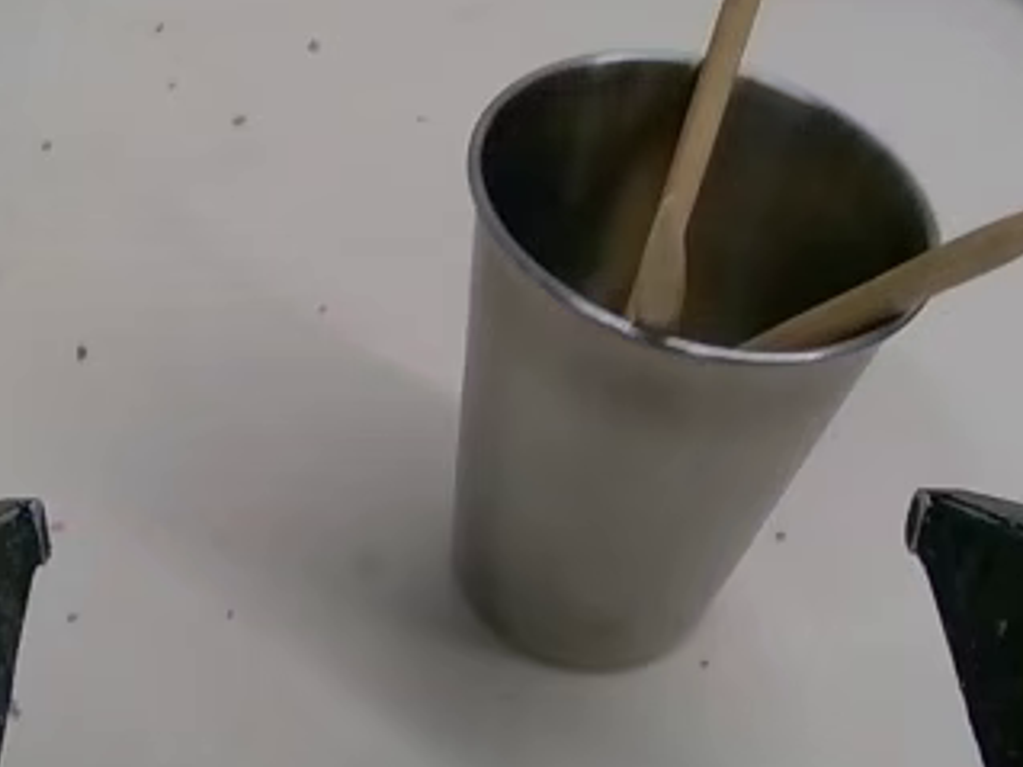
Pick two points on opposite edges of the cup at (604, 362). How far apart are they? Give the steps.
True span ≈ 5.5 cm
Edges: (466, 356), (860, 374)
Span in pixels = √((860 − 466)² + (374 − 356)²) = 394 px
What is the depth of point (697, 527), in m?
0.189
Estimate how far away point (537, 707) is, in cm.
21.6
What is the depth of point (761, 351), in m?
0.159
